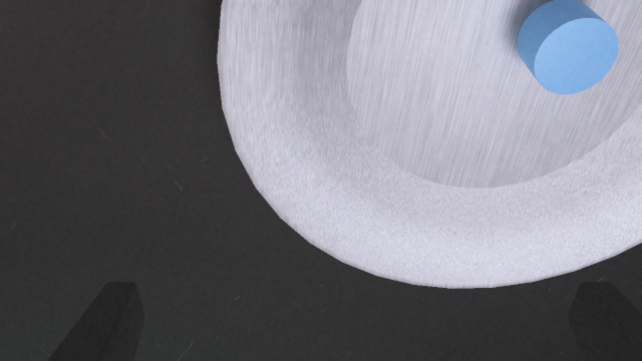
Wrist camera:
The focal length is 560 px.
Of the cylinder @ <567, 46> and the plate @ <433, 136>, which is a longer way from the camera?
plate
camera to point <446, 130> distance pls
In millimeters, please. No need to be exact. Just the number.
254
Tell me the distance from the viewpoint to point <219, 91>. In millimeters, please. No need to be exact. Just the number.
242
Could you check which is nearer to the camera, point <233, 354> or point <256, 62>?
point <256, 62>
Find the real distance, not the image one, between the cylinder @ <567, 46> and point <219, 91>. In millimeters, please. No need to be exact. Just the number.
140
